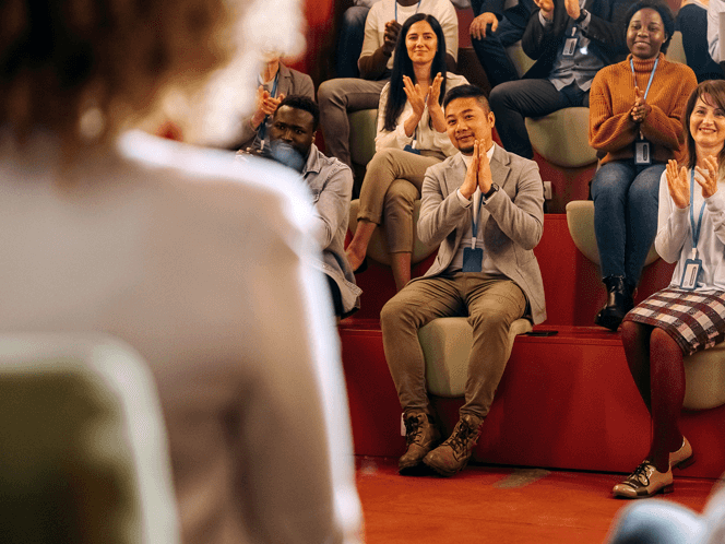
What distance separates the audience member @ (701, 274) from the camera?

4.04 m.

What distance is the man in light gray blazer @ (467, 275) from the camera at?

4.22 m.

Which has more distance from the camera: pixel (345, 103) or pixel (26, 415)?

Pixel (345, 103).

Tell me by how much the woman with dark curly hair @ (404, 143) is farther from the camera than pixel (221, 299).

3.18 m.

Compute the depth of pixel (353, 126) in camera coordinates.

4.96 m.

